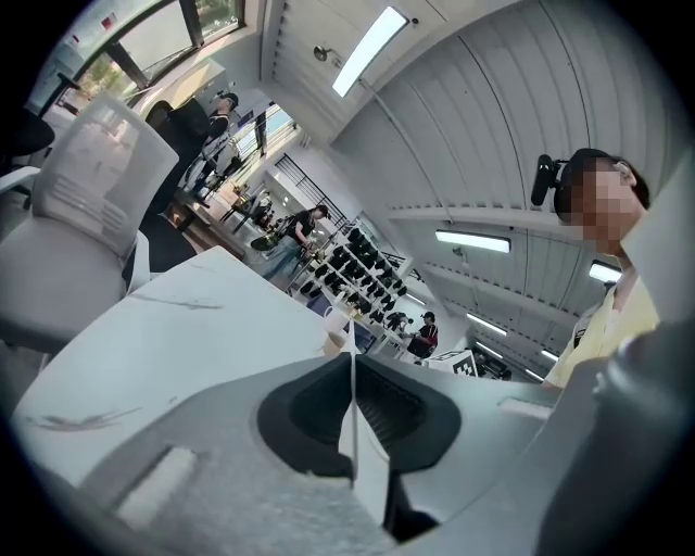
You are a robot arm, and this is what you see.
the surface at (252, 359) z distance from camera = 23 cm
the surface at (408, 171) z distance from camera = 229 cm
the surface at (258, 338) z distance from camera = 29 cm
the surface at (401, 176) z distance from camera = 251 cm
